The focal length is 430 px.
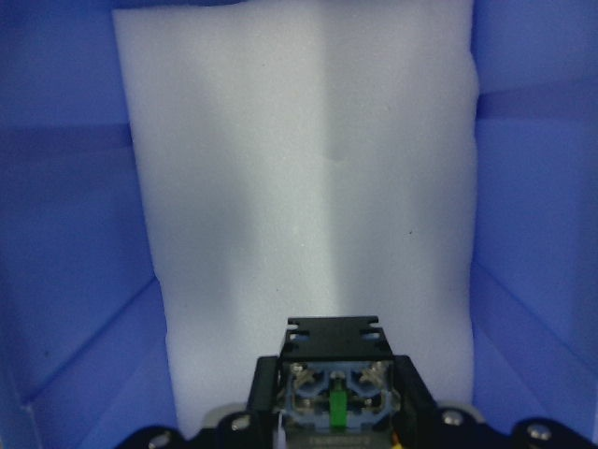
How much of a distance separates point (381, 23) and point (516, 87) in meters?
0.071

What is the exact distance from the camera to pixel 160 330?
24.3 centimetres

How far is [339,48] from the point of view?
21.4cm

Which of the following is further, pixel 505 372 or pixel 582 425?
pixel 505 372

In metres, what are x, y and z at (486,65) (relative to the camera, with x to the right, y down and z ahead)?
(0.087, -0.075, 0.203)

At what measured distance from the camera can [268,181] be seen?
0.230 meters

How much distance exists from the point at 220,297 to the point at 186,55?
0.129m

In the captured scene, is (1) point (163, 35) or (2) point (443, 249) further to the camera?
(2) point (443, 249)

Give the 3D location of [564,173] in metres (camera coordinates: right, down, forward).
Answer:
(0.093, -0.018, 0.153)

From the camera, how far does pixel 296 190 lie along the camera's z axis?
23.1cm

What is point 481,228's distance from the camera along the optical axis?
22.4 centimetres

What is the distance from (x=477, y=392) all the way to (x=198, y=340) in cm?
16.2

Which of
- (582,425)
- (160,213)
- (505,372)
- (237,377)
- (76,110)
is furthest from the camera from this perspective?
(237,377)

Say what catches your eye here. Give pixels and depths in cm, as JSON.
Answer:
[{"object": "green block", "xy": [335, 398], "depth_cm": 13.6}]

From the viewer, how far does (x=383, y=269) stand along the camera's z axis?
0.785 ft

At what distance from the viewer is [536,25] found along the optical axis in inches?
6.39

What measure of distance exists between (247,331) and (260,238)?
0.056 m

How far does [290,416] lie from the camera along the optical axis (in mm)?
134
